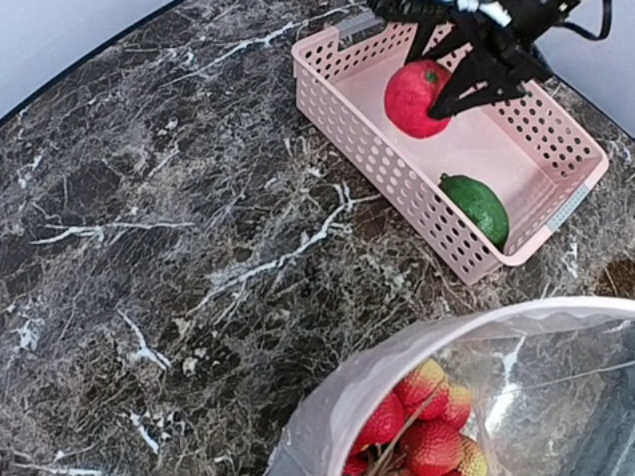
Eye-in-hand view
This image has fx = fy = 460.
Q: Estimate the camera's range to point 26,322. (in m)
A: 0.361
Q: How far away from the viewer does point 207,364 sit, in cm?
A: 36.9
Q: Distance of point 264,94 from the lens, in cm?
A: 50.0
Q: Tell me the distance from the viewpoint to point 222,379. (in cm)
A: 36.5
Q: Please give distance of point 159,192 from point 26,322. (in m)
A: 0.182
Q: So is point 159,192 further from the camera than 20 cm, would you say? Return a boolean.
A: true
